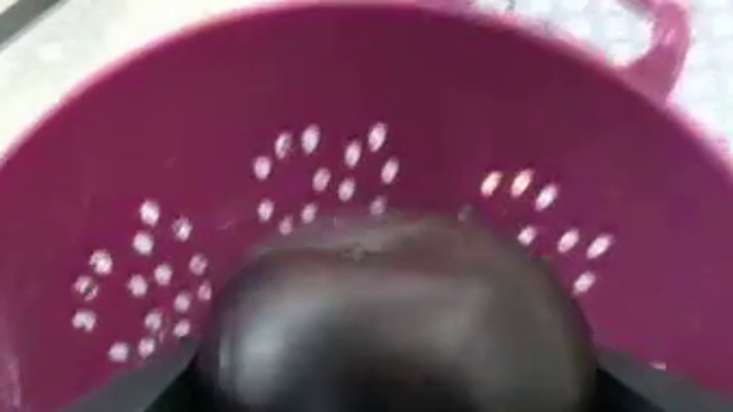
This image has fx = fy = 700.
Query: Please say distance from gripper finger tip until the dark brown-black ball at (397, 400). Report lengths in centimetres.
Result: I'd put it at 3.2 centimetres.
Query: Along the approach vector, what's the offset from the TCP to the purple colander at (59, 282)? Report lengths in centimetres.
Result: Something like 4.1 centimetres.
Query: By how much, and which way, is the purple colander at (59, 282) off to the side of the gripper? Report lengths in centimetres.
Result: Around 6.7 centimetres left.
